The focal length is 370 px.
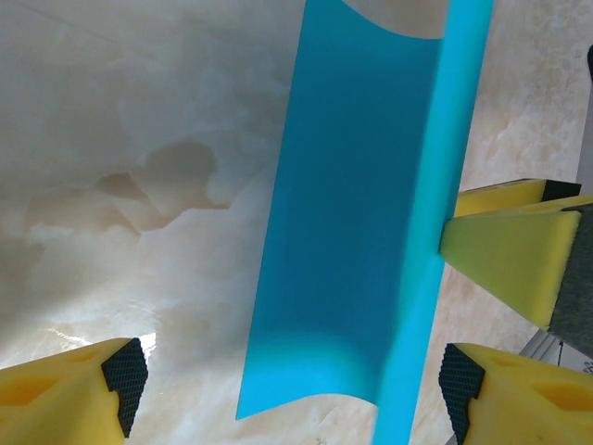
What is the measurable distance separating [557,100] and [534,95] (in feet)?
0.262

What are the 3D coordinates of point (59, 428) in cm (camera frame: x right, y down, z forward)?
(-4.0, 3.5, 6.2)

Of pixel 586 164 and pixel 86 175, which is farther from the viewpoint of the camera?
pixel 586 164

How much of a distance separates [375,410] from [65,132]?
0.234 m

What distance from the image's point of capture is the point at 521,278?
109mm

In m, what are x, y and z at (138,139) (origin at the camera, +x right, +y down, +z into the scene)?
(-0.047, -0.027, 0.113)

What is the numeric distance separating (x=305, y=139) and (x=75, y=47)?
89 millimetres

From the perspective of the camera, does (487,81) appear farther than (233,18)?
Yes

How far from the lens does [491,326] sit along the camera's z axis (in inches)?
14.48

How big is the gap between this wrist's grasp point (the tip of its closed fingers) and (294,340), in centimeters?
8.3

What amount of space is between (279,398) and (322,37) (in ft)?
0.544

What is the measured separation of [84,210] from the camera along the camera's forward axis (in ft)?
0.350

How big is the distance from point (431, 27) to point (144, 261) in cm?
20.2

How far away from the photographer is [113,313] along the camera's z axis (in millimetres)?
117

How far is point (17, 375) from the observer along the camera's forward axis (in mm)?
71

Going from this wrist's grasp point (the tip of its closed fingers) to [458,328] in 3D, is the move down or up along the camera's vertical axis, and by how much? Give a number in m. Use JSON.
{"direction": "down", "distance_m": 0.054}

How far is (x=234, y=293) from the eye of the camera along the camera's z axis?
14.8 centimetres

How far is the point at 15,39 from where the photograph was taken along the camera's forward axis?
0.090m

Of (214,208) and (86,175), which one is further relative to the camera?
(214,208)

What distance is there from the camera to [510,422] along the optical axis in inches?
2.63

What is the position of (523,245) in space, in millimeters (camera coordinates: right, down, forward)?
(70, 6, 109)

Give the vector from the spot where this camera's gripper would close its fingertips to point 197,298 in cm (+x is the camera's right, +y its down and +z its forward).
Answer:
(-3.6, -0.7, 4.3)

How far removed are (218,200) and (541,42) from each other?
0.360 meters

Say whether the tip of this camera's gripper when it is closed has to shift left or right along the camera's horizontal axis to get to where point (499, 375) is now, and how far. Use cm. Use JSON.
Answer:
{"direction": "right", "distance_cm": 4.1}

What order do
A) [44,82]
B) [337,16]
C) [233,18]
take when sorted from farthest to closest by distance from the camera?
1. [337,16]
2. [233,18]
3. [44,82]

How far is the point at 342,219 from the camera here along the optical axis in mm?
173

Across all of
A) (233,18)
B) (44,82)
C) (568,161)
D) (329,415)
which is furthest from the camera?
(568,161)
